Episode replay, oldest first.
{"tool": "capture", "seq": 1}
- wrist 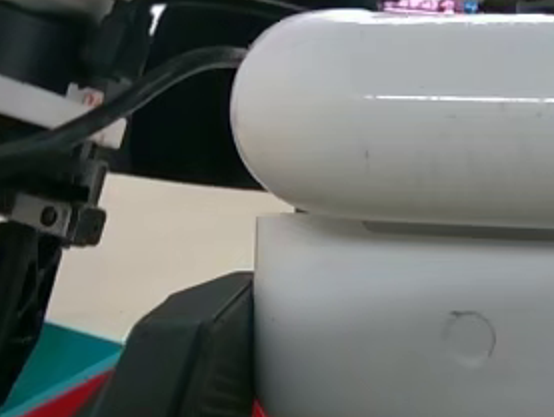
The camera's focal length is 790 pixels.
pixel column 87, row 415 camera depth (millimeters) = 70
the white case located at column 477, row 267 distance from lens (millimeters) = 81
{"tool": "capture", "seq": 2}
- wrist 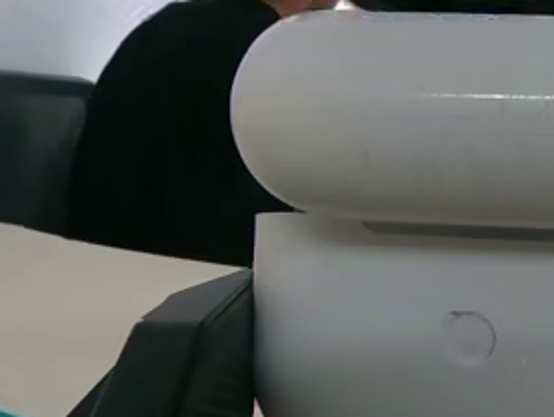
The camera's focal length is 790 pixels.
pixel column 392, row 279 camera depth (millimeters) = 85
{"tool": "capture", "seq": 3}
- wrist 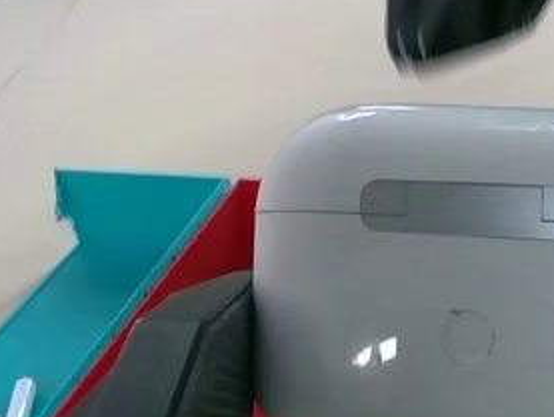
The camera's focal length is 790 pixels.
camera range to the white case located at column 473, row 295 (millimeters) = 86
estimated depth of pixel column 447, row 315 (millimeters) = 87
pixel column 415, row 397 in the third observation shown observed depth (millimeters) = 88
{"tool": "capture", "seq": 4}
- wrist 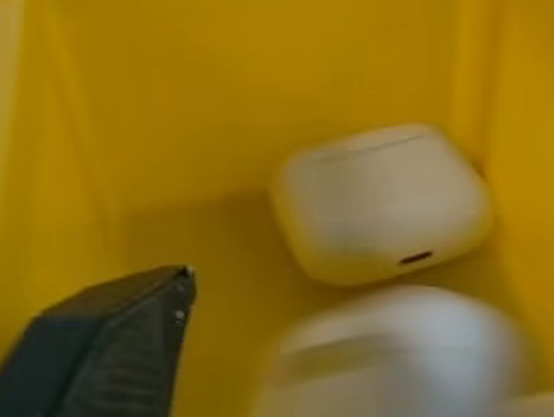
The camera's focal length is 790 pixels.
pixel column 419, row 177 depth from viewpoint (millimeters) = 207
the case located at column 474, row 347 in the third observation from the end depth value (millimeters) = 81
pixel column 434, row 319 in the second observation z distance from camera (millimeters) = 82
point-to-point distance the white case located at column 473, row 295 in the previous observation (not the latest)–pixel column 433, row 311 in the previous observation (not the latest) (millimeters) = 5
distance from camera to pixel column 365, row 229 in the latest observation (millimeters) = 197
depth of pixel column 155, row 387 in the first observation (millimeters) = 71
